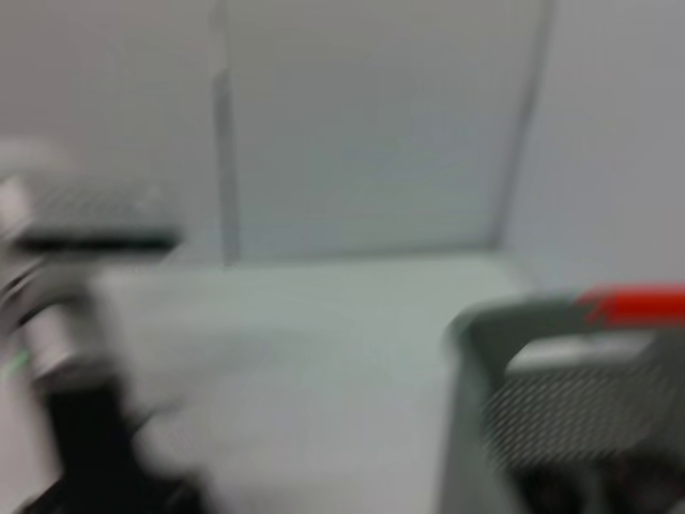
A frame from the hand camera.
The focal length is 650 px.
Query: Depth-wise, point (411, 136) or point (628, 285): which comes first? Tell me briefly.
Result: Of point (411, 136) and point (628, 285), the shallower in depth is point (628, 285).
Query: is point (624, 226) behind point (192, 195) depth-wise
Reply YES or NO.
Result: NO
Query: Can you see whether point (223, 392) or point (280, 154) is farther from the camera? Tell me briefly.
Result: Of the pair point (223, 392) and point (280, 154), the one farther out is point (280, 154).
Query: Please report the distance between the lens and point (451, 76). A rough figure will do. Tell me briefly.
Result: The distance from the camera to point (451, 76) is 0.71 meters.
